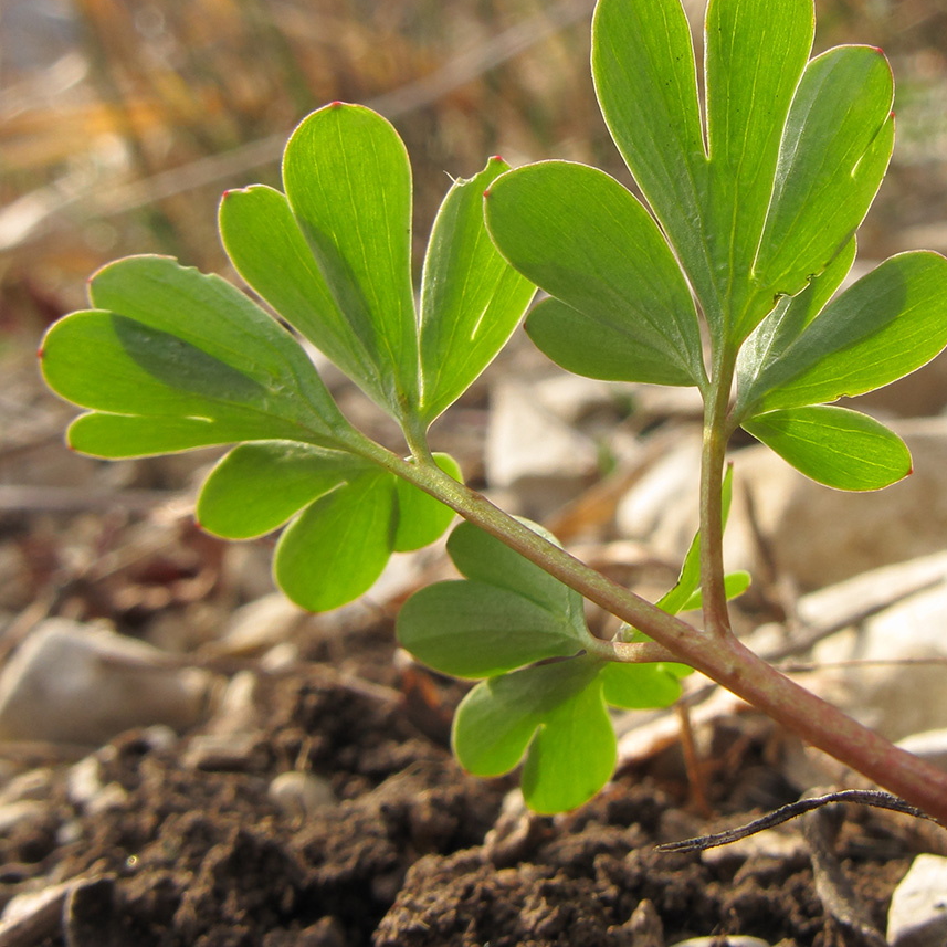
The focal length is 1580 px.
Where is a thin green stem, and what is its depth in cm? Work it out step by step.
Position in the image: (714, 497)
Edge pixels: (709, 634), (723, 351)
Apparent size = √((723 - 709)² + (634 - 351)²) = 283 px
Real size ≈ 1.5 cm
Distance from the camera = focal length · real size / apparent size = 1580 · 1.5 / 283 = 8.4 cm
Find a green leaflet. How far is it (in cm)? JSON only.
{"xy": [751, 130], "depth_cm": 8.2}
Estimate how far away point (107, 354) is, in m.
0.087
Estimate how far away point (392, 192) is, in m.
0.087
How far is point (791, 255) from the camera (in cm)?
8.2
